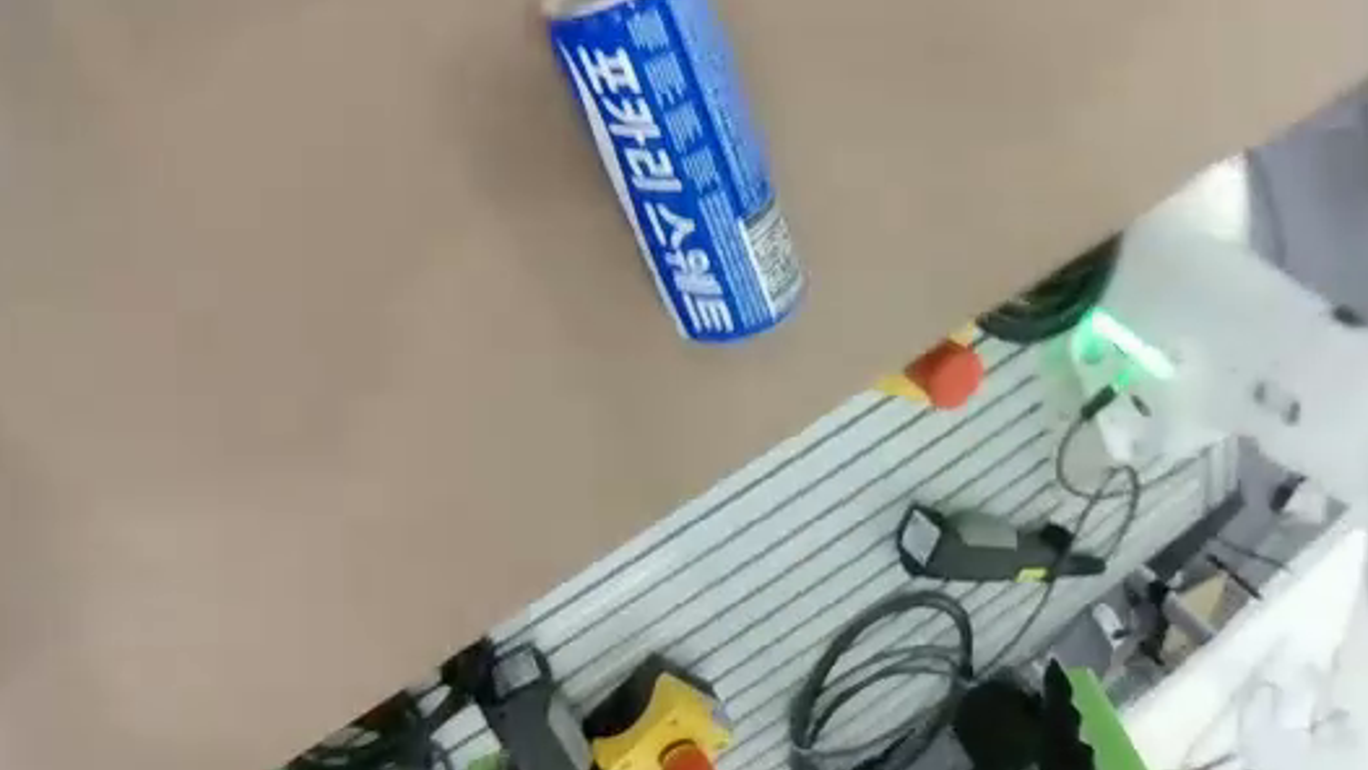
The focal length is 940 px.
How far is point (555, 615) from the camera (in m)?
0.624
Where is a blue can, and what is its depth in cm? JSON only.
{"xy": [641, 42], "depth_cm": 26.0}
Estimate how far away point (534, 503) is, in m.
0.395
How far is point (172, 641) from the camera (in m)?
0.351
